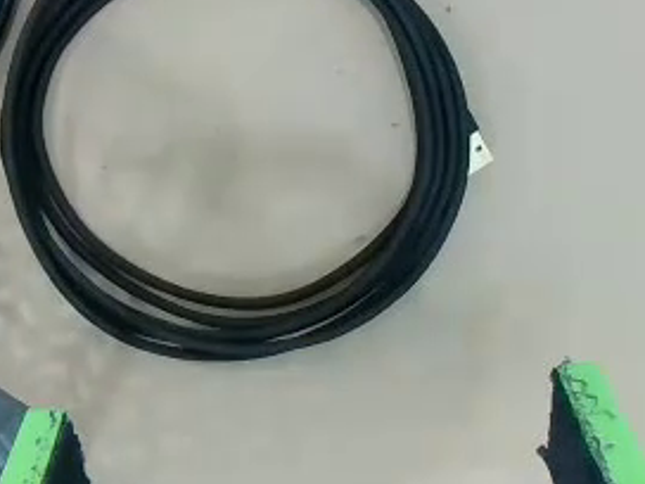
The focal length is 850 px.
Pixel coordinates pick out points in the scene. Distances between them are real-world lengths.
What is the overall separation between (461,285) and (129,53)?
15.1 cm

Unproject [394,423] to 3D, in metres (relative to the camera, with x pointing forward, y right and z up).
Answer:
(0.328, 0.028, -0.071)

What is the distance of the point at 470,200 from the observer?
0.312m

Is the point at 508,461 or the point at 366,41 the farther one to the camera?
the point at 508,461

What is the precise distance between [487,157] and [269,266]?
0.090 metres

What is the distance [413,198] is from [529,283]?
0.194ft

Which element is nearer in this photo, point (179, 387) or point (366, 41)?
point (366, 41)

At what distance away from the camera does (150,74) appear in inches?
12.09

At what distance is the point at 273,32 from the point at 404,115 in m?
0.056

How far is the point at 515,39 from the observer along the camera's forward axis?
30.1 cm

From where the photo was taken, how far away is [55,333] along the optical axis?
325 mm

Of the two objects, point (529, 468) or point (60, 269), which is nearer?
point (60, 269)

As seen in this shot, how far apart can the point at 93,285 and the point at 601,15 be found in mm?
215

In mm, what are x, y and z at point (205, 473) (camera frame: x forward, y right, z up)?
(333, -47, -93)

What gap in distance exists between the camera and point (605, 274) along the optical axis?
0.315 metres

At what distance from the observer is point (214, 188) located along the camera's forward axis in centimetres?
31.4

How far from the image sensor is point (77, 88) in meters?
0.309

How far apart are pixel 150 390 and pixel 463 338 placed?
12.3cm

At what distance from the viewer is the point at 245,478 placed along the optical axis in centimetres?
33.3

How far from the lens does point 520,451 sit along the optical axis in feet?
1.078

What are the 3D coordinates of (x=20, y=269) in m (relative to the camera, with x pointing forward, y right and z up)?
(0.321, -0.118, -0.012)
